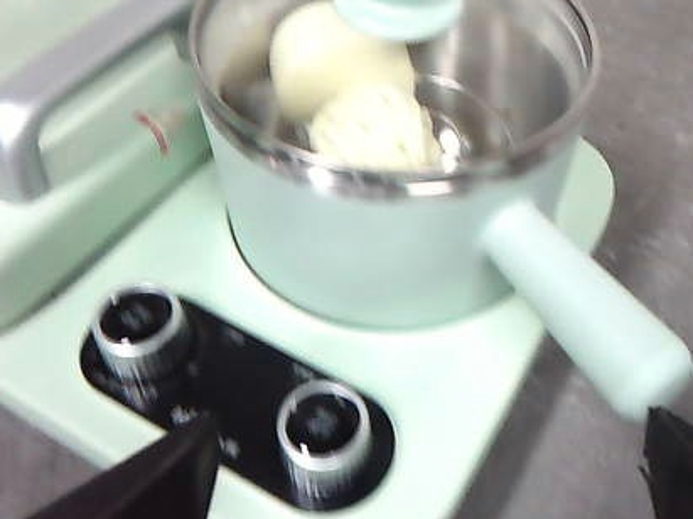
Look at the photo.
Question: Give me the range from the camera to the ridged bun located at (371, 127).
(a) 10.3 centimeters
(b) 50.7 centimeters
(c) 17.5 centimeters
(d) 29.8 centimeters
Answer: (d)

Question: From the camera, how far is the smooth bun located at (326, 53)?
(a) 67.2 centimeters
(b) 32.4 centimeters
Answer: (b)

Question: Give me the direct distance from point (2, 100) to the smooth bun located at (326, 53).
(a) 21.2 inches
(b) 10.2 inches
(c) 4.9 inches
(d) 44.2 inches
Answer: (c)

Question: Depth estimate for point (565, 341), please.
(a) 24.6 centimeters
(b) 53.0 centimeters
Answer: (a)

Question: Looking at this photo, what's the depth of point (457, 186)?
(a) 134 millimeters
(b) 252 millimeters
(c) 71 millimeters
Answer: (b)

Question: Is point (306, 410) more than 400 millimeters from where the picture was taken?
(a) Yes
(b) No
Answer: (b)

